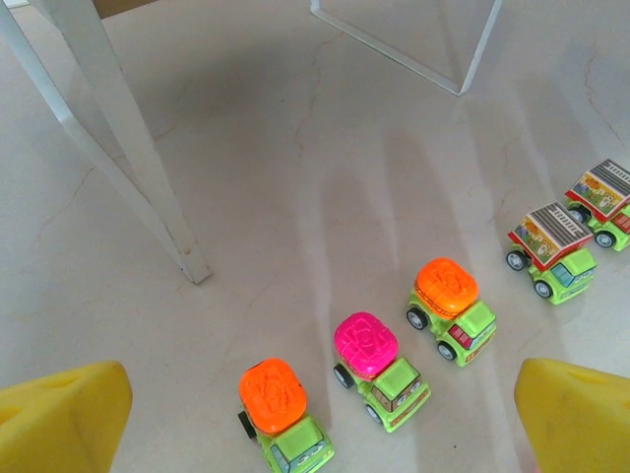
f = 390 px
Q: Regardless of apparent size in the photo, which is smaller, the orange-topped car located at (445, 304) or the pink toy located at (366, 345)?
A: pink toy
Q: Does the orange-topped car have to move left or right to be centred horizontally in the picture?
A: left
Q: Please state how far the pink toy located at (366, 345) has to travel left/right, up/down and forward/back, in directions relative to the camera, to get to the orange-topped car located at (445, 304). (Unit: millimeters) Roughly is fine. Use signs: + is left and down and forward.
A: [-41, -16, 14]
